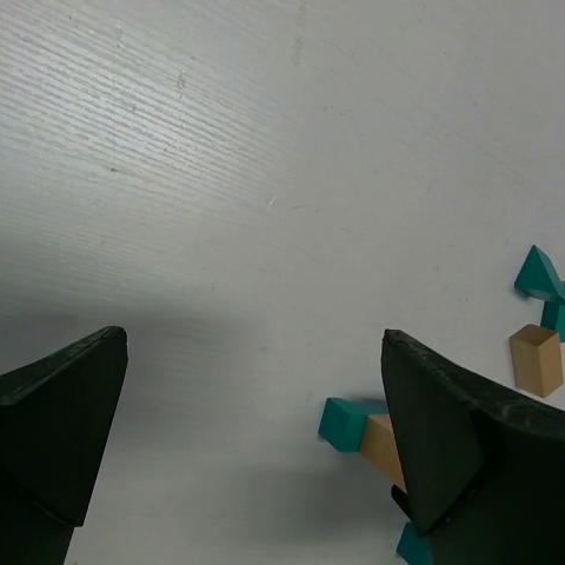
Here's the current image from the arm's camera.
Would it be false to say the tan block @ (377, 446) is to the left of the teal block @ (557, 317) from the camera's view?
=> No
Listing the teal block @ (557, 317) and the tan block @ (377, 446) by position from left to right, someone accidentally reversed the order. Which ended up last, the teal block @ (557, 317) or the tan block @ (377, 446)?
=> The tan block
When a scanner sweeps this picture from top to bottom, does it reach the teal block @ (557, 317) later than the tan block @ (377, 446)?
=> No
In a left-to-right mirrored copy of this picture, which half holds the tan-brown block @ (537, 346): left or right?
=> Left
